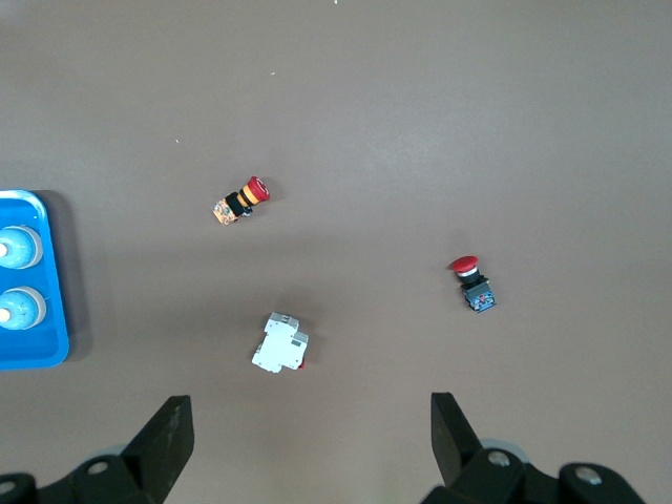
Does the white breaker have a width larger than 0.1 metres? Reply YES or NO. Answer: NO
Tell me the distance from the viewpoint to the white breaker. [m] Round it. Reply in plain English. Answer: The range from the camera to the white breaker is 0.59 metres.
